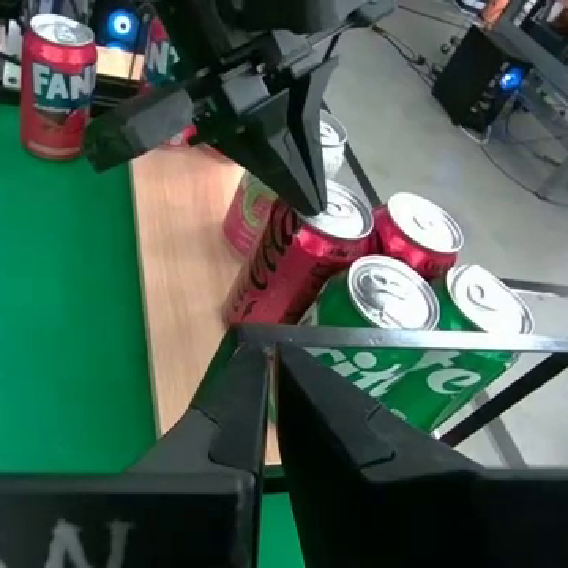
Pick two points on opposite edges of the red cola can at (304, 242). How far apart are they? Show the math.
Real size ≈ 12.2 cm
Edge pixels: (226, 320), (353, 195)
Size in the image = √((353 - 226)² + (320 - 195)²) = 178 px
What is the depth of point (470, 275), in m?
0.295
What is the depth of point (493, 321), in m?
0.275
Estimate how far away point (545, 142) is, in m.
3.104
